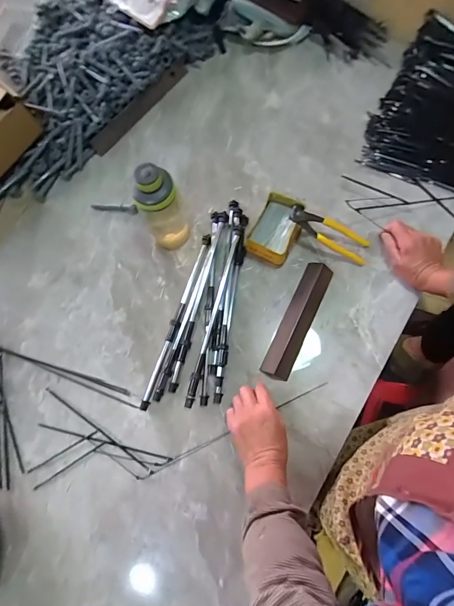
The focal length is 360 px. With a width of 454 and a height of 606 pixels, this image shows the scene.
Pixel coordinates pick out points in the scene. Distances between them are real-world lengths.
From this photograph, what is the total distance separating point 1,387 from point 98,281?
247mm

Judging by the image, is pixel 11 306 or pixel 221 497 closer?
pixel 221 497

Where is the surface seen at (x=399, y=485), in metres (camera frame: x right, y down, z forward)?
(0.122, 0.129, 0.256)

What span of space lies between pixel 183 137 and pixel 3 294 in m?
0.47

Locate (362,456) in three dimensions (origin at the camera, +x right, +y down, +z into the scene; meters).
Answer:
(0.213, 0.242, 0.569)

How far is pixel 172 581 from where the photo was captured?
1.774ft

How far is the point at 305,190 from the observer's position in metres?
0.73

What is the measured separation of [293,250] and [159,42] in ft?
1.66

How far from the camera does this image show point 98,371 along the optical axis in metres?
0.64

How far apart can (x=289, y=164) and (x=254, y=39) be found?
1.020 feet

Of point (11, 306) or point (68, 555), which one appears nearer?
point (68, 555)

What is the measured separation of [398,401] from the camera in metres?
1.11

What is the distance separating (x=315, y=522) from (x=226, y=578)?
185mm

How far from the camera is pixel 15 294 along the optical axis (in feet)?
2.25

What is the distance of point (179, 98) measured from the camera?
765 mm

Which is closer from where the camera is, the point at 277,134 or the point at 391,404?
the point at 277,134

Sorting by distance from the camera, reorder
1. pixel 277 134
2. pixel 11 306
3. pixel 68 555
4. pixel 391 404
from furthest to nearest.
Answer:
1. pixel 391 404
2. pixel 277 134
3. pixel 11 306
4. pixel 68 555

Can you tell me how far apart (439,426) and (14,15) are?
3.781 feet

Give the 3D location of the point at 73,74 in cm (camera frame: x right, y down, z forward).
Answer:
(-31.3, -46.3, 73.6)

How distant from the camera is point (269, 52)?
82.0 centimetres

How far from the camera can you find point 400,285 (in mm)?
656

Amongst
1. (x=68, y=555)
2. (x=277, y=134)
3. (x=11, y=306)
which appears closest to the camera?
(x=68, y=555)

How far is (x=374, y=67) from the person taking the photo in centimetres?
82.1
